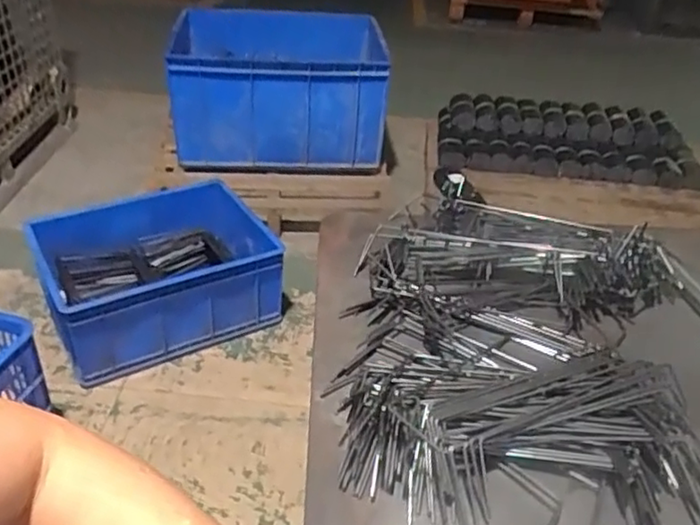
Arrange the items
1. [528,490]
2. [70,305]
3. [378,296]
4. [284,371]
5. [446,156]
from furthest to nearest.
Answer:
[446,156] → [284,371] → [70,305] → [378,296] → [528,490]

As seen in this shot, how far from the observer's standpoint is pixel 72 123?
8.223 feet

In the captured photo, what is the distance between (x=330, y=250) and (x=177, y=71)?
142.8 cm

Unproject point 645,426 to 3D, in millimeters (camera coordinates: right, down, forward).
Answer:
(225, 124, 496)

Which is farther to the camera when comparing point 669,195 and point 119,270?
point 669,195

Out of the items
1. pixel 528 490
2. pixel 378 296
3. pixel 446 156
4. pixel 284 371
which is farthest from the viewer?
pixel 446 156

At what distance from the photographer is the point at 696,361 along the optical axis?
1.974 ft

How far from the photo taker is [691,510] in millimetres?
468

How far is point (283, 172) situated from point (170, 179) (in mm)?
404

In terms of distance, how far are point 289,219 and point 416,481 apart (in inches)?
63.72

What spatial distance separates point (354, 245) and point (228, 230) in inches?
42.58

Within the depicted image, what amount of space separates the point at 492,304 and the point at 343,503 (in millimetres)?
260

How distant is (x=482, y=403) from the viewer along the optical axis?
0.511 metres

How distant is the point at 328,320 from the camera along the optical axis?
25.17 inches

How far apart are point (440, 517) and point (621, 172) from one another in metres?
1.912

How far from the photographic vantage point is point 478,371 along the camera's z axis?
565mm

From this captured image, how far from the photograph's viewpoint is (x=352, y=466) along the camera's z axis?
495 millimetres

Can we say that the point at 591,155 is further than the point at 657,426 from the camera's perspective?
Yes

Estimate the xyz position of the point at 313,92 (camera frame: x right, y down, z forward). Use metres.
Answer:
(-0.112, -0.523, 2.005)

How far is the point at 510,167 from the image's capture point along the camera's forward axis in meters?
2.220

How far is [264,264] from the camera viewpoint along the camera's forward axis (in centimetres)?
157.8

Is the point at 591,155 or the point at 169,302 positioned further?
the point at 591,155

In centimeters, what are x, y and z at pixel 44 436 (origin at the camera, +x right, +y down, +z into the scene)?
(-14.5, 8.2, 30.8)
